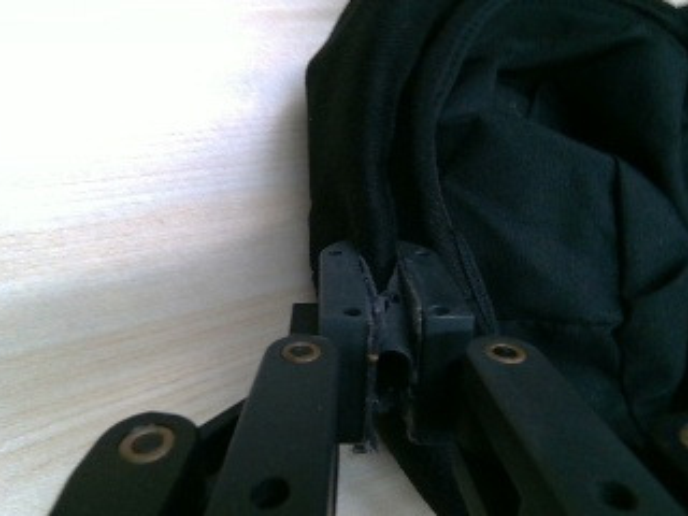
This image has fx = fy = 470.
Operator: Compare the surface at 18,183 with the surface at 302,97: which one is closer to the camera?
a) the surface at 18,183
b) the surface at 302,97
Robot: a
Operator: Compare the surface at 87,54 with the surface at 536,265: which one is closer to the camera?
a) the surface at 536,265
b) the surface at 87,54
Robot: b
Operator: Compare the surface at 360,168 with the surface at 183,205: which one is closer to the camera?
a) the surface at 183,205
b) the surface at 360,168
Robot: b
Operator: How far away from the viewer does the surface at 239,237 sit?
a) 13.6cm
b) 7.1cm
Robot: a
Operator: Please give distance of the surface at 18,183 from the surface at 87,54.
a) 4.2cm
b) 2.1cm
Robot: a
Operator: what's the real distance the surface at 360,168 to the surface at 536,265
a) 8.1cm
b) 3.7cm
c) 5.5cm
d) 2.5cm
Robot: a
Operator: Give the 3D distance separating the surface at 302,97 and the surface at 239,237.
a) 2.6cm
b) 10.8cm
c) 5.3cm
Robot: c
